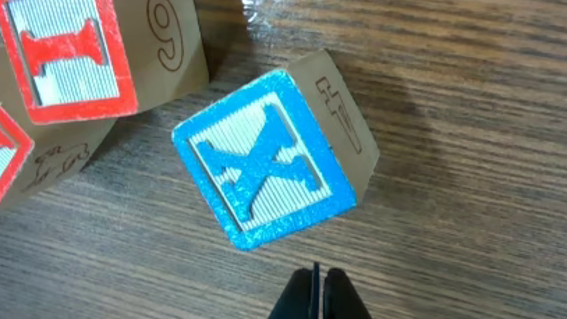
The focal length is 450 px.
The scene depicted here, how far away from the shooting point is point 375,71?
0.343 ft

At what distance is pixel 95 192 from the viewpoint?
5.78 inches

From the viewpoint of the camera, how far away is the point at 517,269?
109mm

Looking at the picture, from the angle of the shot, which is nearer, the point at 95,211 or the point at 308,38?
the point at 308,38

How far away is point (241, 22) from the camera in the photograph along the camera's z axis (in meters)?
0.11

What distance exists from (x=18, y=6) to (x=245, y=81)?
2.01 inches

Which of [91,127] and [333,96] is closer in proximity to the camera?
[333,96]

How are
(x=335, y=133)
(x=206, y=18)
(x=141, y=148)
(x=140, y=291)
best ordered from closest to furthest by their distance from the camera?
(x=335, y=133)
(x=206, y=18)
(x=141, y=148)
(x=140, y=291)

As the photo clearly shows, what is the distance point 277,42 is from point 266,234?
47 millimetres

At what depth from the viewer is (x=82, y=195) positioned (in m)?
0.15

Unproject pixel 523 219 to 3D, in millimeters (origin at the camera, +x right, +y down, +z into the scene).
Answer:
(57, 14, 105)

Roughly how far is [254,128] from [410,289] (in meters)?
0.07

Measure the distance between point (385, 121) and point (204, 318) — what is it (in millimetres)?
88

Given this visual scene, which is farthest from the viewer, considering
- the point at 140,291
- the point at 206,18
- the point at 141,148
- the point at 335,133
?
the point at 140,291

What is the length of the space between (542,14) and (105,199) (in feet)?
0.43

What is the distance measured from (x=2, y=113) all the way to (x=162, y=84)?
0.04 metres

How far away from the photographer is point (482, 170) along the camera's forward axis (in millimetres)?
104

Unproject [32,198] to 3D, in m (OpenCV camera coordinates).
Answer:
(-0.082, 0.012, 0.157)

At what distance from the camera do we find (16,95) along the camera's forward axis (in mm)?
110

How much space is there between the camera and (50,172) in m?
0.13

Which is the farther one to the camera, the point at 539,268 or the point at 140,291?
the point at 140,291

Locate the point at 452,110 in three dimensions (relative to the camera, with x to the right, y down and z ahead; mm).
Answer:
(39, -11, 102)

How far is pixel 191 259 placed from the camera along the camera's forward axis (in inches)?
5.63
